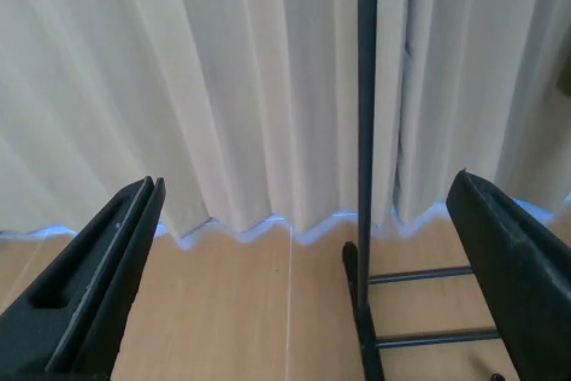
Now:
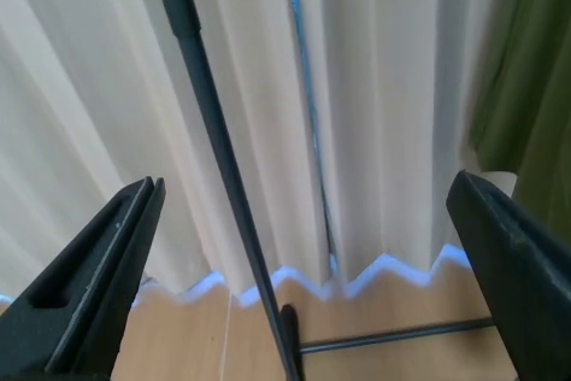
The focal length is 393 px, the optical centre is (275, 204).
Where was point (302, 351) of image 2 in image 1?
[366, 282]
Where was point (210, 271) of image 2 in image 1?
[271, 213]
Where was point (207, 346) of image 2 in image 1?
[273, 278]
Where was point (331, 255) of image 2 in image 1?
[393, 200]
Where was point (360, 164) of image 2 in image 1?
[438, 107]
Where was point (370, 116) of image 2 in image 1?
[456, 59]
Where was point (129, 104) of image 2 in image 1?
[231, 36]
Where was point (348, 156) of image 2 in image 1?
[430, 97]
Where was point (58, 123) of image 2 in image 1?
[158, 53]
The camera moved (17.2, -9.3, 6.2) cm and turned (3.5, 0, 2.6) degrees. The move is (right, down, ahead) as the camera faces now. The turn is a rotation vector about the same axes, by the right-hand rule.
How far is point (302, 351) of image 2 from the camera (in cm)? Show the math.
Match in image 1: (366, 282)
Lens distortion: small
With the camera's turn undone = (366, 282) rotated by (-3.5, 0, -2.6) degrees = (371, 303)
Disparity in x = 371 − 302 = 69 px
Pixels from centre = 371 − 275 = 96 px
Depth = (focal length × move right − pixels from centre × move ahead) ÷ disparity = (393 × 17.2 − 96 × 6.2) ÷ 69 = (6759.6 − 595.2) ÷ 69 = 6164.4 ÷ 69 = 89.3 cm
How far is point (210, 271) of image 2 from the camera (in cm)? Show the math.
Match in image 1: (271, 213)
Lens distortion: small
With the camera's turn undone = (271, 213) rotated by (-3.5, 0, -2.6) degrees = (272, 237)
Disparity in x = 272 − 210 = 62 px
Pixels from centre = 272 − 275 = -3 px
Depth = (focal length × move right − pixels from centre × move ahead) ÷ disparity = (393 × 17.2 − (-3) × 6.2) ÷ 62 = (6759.6 − (-18.6)) ÷ 62 = 6778.2 ÷ 62 = 109.3 cm
